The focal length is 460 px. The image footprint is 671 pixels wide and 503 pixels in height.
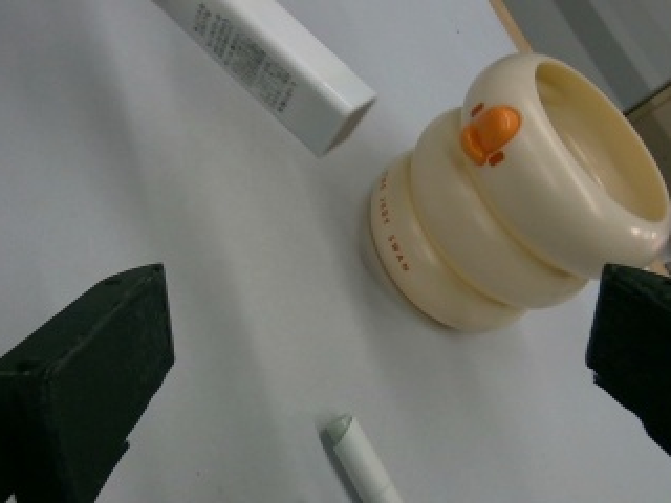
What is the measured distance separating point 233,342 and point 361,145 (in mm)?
142

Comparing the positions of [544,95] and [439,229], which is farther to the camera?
[544,95]

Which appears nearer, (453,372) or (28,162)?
(28,162)

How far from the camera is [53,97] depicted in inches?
6.94

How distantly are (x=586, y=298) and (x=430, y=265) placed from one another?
17.6cm

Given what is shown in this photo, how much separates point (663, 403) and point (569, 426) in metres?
0.195

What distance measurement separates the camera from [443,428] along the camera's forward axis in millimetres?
199

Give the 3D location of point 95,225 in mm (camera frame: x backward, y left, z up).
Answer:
(-162, 85, 9)

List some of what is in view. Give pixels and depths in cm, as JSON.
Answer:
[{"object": "box", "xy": [271, 68], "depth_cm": 12.4}, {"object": "small white pen", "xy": [361, 462], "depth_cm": 16.1}]

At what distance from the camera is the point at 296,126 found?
5.13 inches

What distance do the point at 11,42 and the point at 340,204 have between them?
0.151 metres

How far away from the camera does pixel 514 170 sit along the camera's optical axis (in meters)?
0.156

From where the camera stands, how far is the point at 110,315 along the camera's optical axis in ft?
0.231

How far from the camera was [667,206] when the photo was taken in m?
0.184

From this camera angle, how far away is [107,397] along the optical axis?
0.228ft

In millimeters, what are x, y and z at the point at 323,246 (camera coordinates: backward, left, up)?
(-211, 5, 2)

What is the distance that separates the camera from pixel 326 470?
164mm
